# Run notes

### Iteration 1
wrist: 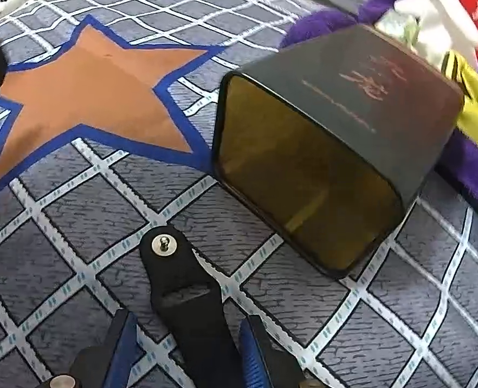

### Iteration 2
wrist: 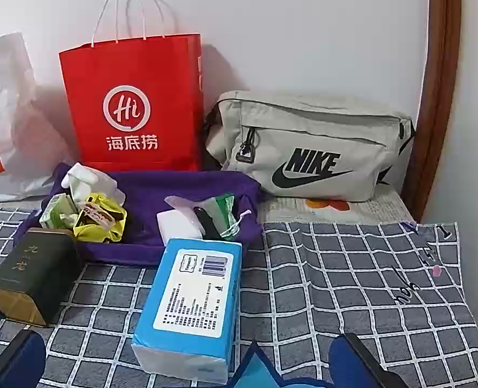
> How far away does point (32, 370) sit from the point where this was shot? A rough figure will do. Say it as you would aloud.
Three inches.
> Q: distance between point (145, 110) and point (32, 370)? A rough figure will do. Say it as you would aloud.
Twenty inches.
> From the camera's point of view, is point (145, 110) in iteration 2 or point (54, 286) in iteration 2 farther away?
Point (145, 110) in iteration 2.
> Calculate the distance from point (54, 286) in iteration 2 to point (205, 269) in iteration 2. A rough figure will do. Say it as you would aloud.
Seven inches.
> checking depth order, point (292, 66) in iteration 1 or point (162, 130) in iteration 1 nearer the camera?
Point (292, 66) in iteration 1.
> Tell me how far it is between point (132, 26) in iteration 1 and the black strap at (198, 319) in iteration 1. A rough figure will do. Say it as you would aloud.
Nine inches.
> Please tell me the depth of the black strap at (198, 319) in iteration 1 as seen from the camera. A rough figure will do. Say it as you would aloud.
Four inches.
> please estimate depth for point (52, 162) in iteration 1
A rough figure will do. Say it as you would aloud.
Six inches.
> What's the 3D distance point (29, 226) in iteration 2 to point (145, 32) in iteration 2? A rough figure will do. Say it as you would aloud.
Seventeen inches.
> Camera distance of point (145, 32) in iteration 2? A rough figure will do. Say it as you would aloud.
Twenty-three inches.
